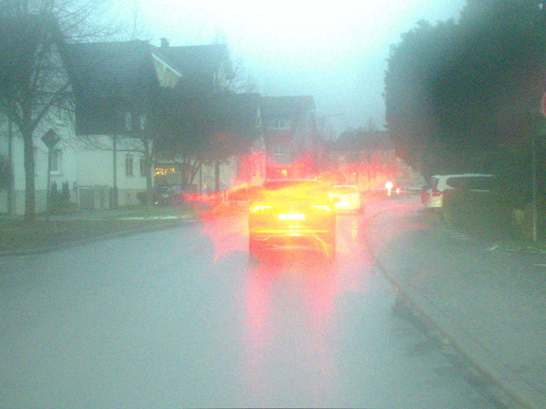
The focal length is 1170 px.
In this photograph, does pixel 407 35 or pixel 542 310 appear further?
pixel 407 35

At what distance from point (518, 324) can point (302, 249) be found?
11217 millimetres

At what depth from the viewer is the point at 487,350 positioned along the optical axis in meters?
10.7

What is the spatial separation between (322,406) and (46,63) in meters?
22.0

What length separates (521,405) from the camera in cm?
838

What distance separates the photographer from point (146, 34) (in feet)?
133

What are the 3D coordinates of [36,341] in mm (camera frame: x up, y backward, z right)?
(-1337, -11453, -2321)

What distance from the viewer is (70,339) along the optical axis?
1153 cm

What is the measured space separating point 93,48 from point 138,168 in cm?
3328

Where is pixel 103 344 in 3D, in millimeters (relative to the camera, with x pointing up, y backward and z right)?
(-1316, -11031, -1600)

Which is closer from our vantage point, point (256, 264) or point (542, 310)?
point (542, 310)

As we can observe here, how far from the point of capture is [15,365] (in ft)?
32.0

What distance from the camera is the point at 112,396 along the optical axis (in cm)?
855

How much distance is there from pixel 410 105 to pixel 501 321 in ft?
95.8

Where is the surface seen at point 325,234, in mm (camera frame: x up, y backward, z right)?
(-596, -23115, 1034)

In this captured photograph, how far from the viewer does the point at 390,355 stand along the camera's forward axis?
35.9 ft

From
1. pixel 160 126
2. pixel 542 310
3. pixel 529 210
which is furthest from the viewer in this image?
pixel 160 126

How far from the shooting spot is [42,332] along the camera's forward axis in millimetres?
12045

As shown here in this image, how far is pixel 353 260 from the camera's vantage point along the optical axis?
22.8 m

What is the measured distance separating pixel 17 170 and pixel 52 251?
870 inches

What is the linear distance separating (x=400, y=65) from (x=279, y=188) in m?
20.2

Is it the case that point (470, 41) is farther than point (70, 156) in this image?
No

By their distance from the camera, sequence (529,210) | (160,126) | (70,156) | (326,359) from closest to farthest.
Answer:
(326,359)
(529,210)
(160,126)
(70,156)
